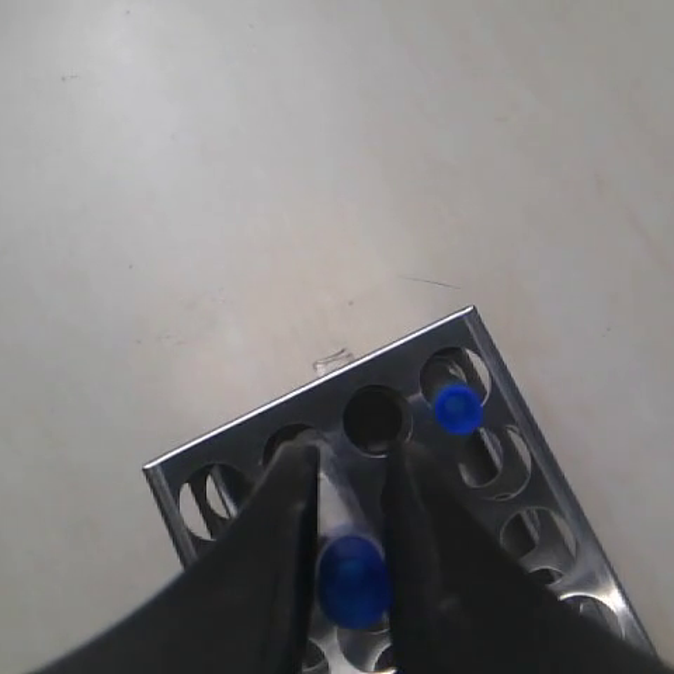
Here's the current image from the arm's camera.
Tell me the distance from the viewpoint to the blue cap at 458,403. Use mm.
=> 171
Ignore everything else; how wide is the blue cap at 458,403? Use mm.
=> 12
